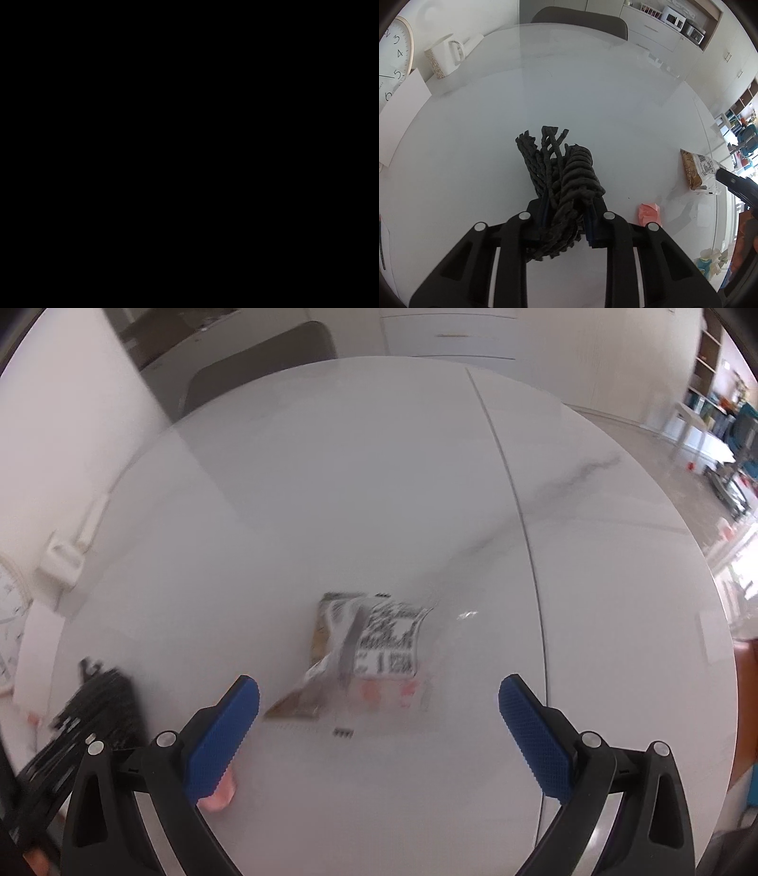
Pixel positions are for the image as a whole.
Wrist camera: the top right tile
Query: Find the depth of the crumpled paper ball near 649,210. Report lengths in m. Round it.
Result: 0.15
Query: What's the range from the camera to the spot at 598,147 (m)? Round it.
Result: 0.19
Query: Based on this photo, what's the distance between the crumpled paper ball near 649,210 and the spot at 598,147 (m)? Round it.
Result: 0.11
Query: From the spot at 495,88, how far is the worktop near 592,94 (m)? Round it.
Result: 0.17
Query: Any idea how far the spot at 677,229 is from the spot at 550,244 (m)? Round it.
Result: 0.20
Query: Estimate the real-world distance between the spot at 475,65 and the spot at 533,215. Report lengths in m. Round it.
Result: 0.36
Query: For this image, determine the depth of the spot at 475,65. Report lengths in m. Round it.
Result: 0.25
